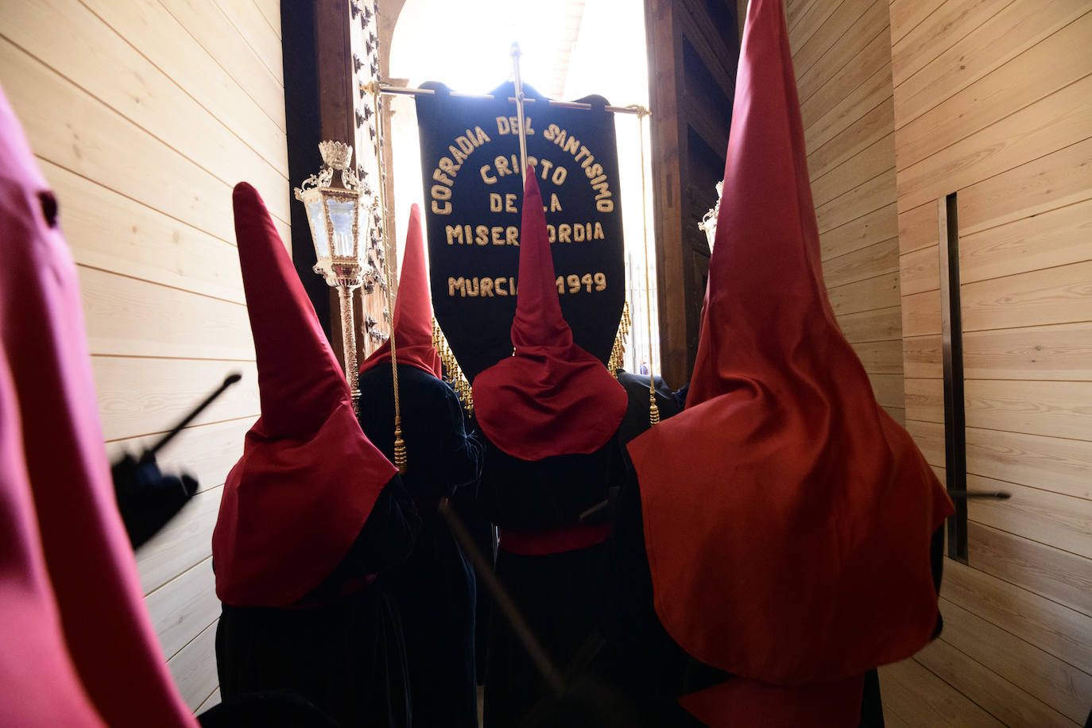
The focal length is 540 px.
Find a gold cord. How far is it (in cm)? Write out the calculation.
Position in the image: (648, 285)
Opposite edges: (641, 108), (654, 424)
Span in pixels = √((654 - 641)² + (424 - 108)²) = 316 px
True span ≈ 158.3 cm
Distance from the camera = focal length · true span / span in pixels = 540 · 158.3 / 316 = 270.5 cm
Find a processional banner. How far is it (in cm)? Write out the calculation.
Position in the image: (495, 216)
Opposite edges: (501, 85), (510, 354)
Span in pixels = √((510 - 501)² + (354 - 85)²) = 269 px
True span ≈ 138.3 cm
Distance from the camera = focal length · true span / span in pixels = 540 · 138.3 / 269 = 277.6 cm
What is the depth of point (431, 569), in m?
2.92
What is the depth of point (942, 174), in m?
2.97
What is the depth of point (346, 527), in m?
1.99
